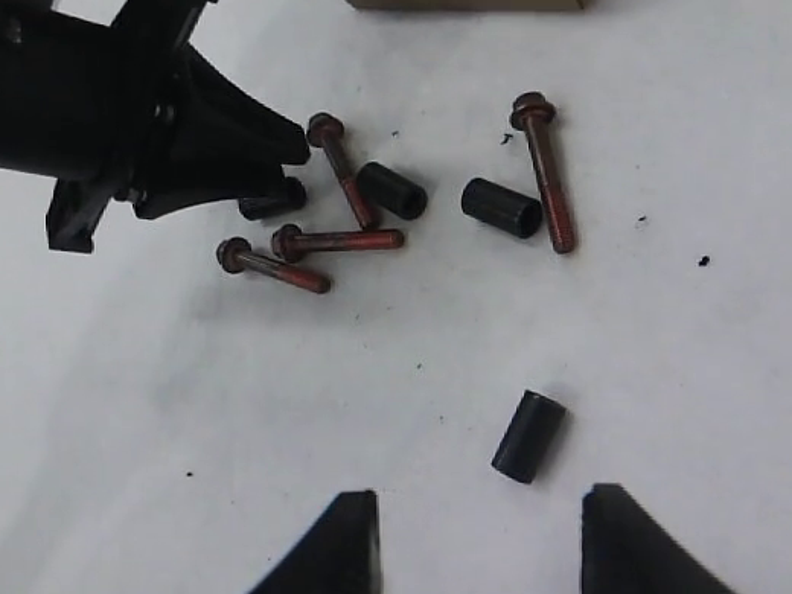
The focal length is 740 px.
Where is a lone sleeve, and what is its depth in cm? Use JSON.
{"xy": [527, 436], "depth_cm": 29.1}
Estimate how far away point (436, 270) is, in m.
0.353
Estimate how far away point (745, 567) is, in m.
0.258
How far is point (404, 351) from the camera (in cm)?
35.1
